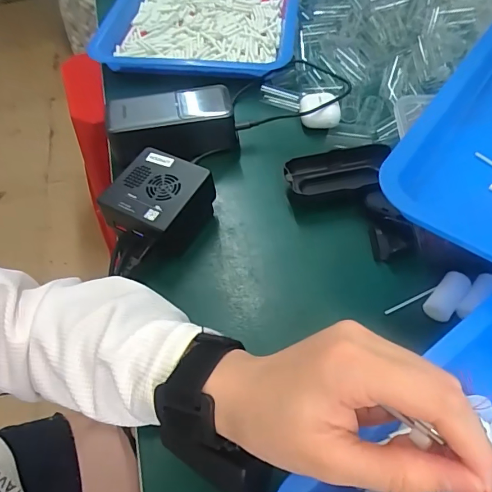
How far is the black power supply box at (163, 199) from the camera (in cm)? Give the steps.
Endpoints: (113, 181), (210, 217)
Physical size ≈ 9.4 cm
Size in the image = √((210 − 113)² + (217 − 181)²) = 103 px
Focal length ≈ 420 px
Distance = focal length × physical size / size in the image = 420 × 9.4 / 103 = 38.3 cm
